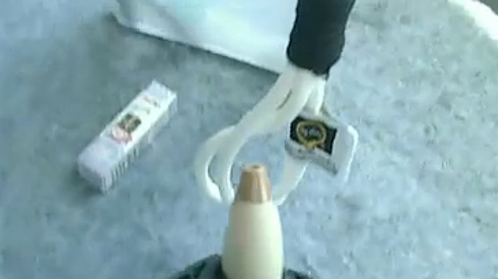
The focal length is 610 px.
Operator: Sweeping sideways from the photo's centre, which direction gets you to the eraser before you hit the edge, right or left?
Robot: left
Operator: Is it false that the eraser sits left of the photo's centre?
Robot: no
